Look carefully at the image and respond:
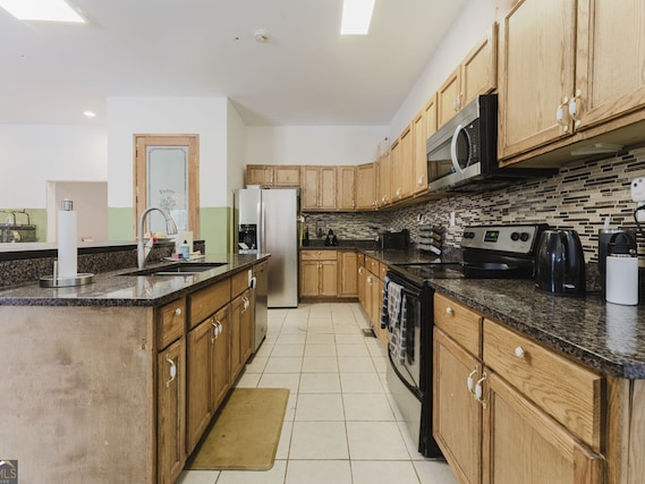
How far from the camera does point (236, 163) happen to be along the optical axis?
184 inches

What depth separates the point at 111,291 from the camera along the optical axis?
1.21m

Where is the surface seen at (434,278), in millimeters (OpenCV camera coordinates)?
(572, 187, 1685)

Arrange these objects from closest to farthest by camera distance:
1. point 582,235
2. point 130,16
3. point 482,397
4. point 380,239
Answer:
1. point 482,397
2. point 582,235
3. point 130,16
4. point 380,239

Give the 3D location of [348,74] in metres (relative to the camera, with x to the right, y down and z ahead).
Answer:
(0.28, -1.86, 3.60)

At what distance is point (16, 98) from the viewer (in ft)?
13.5

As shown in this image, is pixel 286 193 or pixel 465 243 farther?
pixel 286 193

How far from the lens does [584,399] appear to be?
690 mm

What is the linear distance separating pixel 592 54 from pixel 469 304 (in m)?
0.90

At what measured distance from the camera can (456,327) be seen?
1.32 metres

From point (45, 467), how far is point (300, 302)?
3.98m

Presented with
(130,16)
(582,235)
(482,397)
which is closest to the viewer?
(482,397)

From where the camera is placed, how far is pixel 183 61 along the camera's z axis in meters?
3.31

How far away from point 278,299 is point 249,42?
3145 millimetres

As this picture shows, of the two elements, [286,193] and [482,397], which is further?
[286,193]

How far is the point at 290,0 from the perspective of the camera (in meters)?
2.48

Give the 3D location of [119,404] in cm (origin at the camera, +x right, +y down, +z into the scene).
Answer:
(-71, 57, 110)

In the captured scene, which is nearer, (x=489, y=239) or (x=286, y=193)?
(x=489, y=239)

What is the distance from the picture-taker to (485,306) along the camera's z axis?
1069mm

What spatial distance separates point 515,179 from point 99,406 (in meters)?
2.30

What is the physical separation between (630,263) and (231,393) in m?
2.18

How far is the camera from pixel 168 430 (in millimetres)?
1202

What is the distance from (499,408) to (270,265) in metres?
3.81
